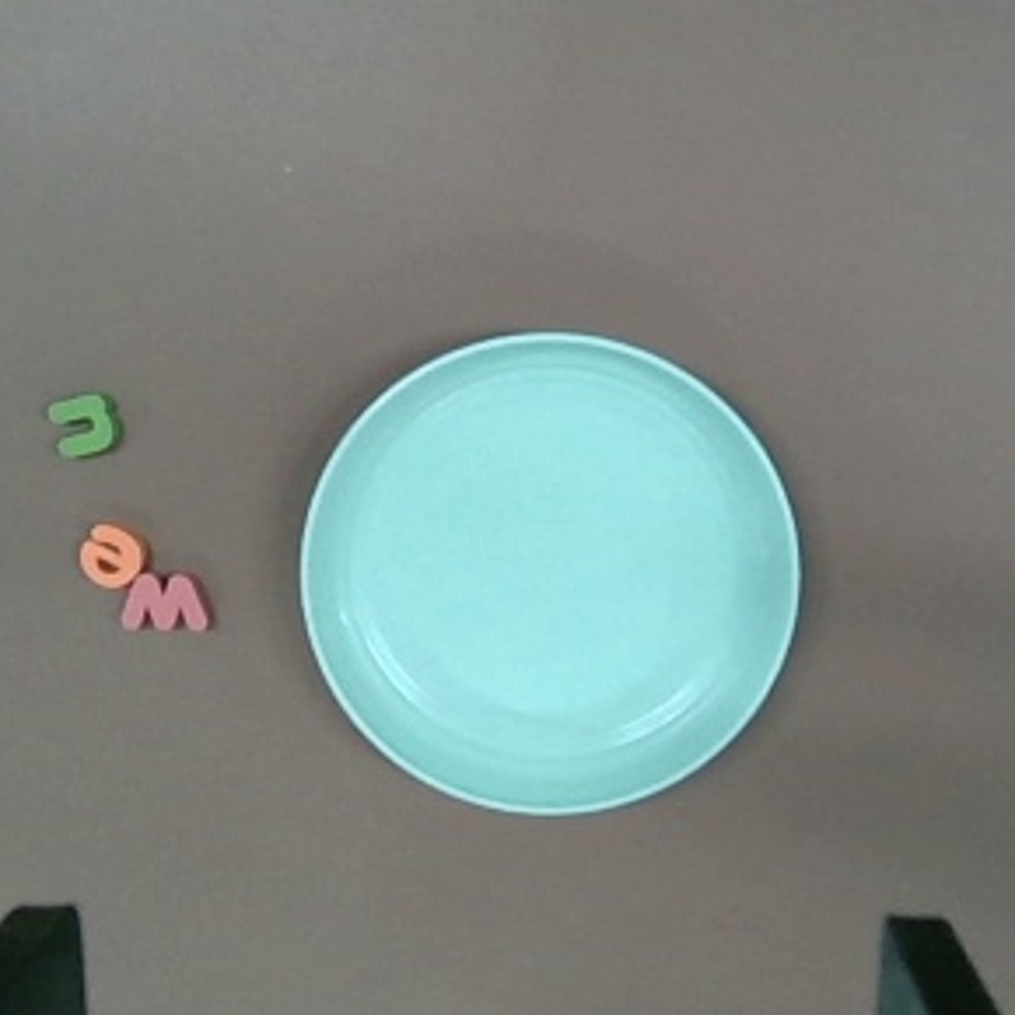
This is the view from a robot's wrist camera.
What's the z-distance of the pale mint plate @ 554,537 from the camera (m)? ~0.559 m.
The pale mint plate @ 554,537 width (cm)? ~19.8 cm.
